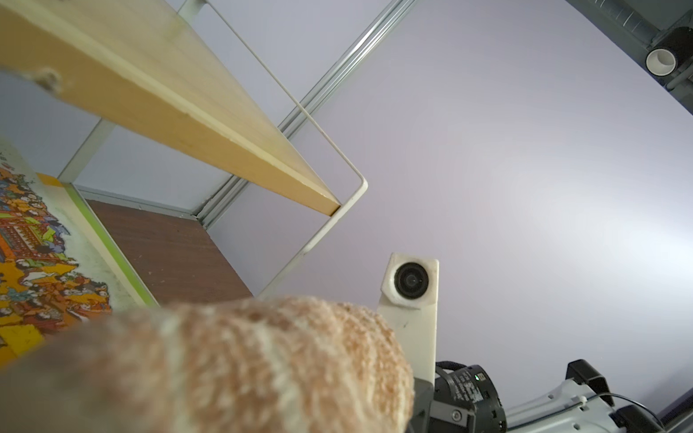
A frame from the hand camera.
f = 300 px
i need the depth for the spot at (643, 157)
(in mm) Somewhere near 558 mm.
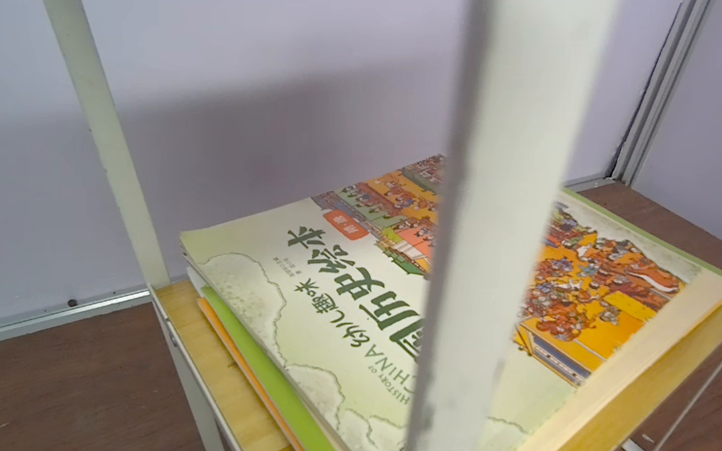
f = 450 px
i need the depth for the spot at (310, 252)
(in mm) Somewhere near 224 mm.
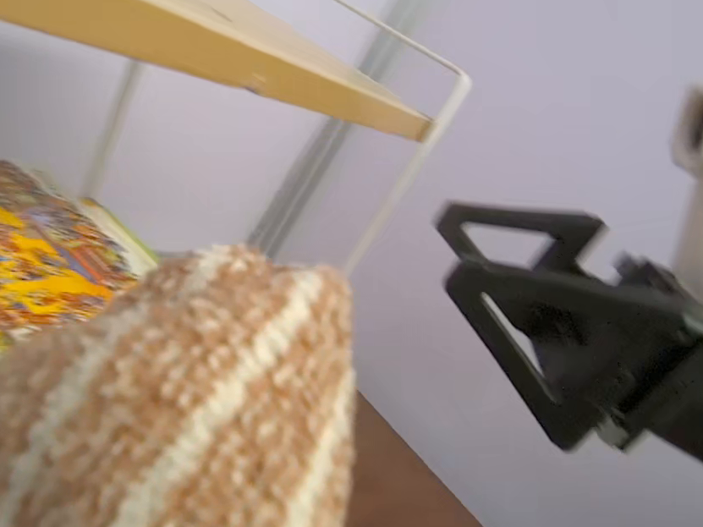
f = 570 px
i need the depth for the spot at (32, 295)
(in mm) Somewhere near 254 mm.
